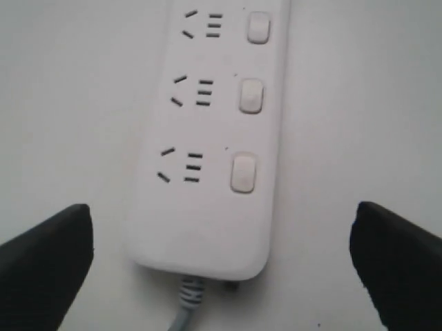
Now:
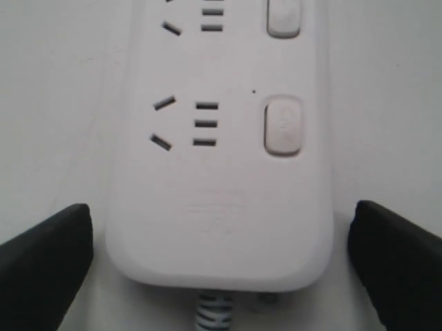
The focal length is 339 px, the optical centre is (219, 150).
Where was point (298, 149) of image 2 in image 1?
[252, 189]
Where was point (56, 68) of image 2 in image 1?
[99, 114]
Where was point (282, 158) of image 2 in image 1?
[241, 194]
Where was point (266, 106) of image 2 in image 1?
[233, 159]
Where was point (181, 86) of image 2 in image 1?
[179, 141]
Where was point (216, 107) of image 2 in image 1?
[201, 156]
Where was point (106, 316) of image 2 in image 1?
[121, 288]
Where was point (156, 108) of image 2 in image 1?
[162, 154]
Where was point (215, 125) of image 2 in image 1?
[199, 169]
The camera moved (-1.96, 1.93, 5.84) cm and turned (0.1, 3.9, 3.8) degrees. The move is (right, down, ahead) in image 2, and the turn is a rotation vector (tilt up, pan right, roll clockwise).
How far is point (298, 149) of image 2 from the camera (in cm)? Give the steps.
Same point in image 1: (252, 189)
Lens distortion: small
Without the rotation = (252, 189) rotated by (-0.1, -3.9, -3.8) degrees = (231, 188)
Disparity in x = 231 - 298 = -67 px
Pixels from centre = 231 - 219 = 12 px
Depth = (focal length * move right - pixels from centre * move ahead) / disparity = (339 * (-1.96) - 12 * 5.84) / (-67) = (-664.44 - 70.08) / (-67) = -734.52 / (-67) = 11.0 cm
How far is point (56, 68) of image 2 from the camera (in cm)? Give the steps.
Same point in image 1: (99, 114)
Lens distortion: small
Without the rotation = (99, 114) rotated by (-0.1, -3.9, -3.8) degrees = (70, 123)
Disparity in y = 123 - 68 = 55 px
Pixels from centre = 123 - 150 = -27 px
Depth = (focal length * move down - pixels from centre * move ahead) / disparity = (339 * 1.93 - (-27) * 5.84) / 55 = (654.27 - (-157.68)) / 55 = 811.95 / 55 = 14.8 cm
